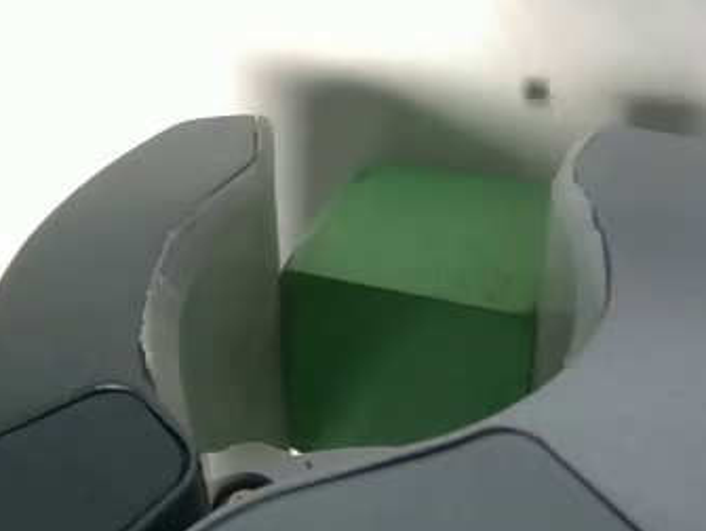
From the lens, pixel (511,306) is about 12.1 cm away.
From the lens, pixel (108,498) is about 6.6 cm away.
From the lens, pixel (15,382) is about 7.5 cm away.
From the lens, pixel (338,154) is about 17.2 cm away.
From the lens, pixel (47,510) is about 6.5 cm away.
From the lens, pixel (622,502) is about 6.0 cm away.
